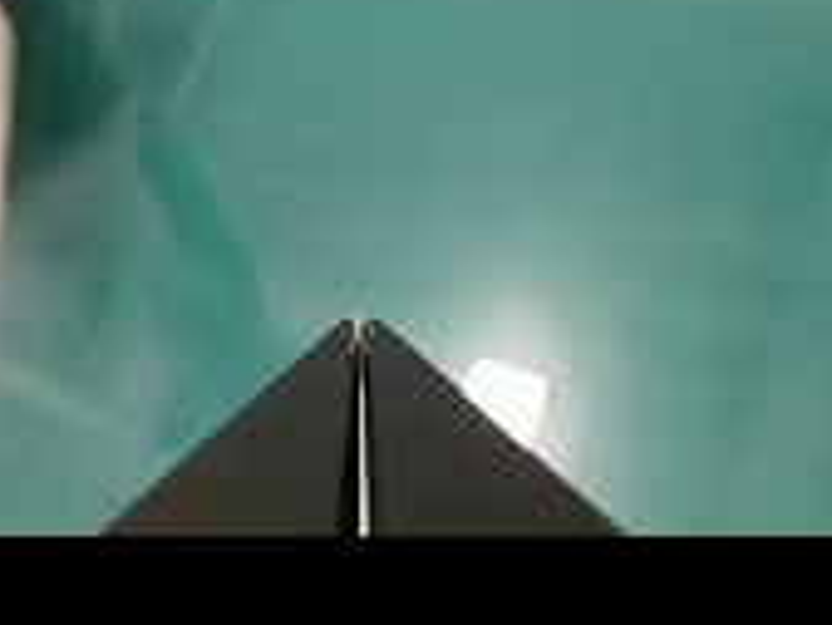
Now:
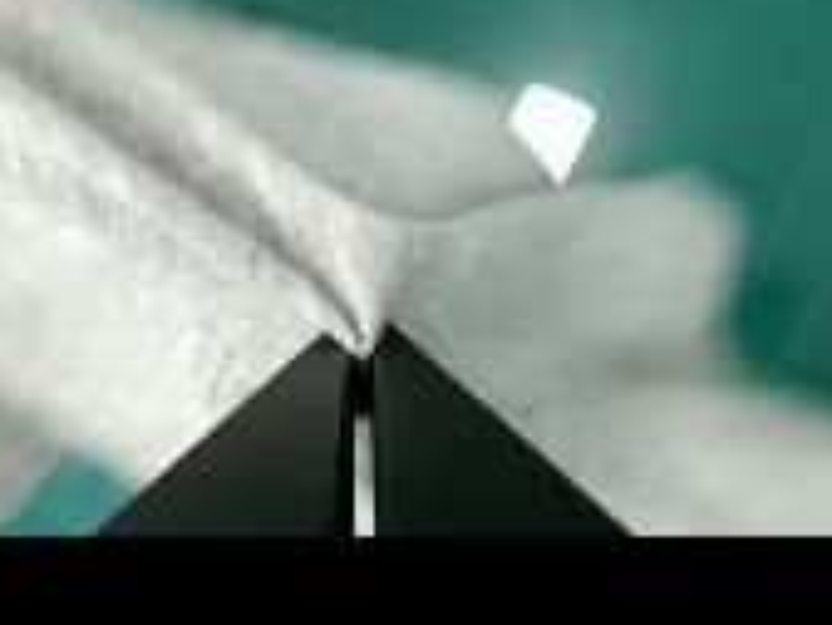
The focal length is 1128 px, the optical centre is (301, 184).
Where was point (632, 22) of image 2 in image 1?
hidden
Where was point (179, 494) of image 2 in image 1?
on the gripper
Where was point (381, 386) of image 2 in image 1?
on the gripper
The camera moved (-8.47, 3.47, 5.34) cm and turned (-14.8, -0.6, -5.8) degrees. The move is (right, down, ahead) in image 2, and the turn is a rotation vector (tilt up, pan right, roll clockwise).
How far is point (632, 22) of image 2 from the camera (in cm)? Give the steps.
Match in image 1: hidden, so can't triangulate
Depth by eye ≈ 47.2 cm
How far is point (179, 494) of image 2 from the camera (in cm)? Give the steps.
Match in image 1: it moves with the camera, so can't triangulate
Depth by eye ≈ 11.1 cm
